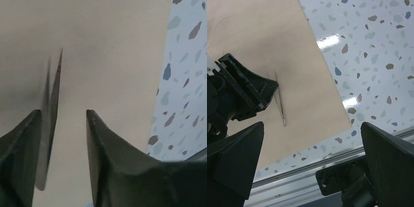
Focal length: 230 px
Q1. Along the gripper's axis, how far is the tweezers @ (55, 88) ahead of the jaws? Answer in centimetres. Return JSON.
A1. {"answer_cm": 3.0}

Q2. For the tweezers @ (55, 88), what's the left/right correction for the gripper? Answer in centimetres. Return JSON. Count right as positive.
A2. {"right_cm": -0.8}

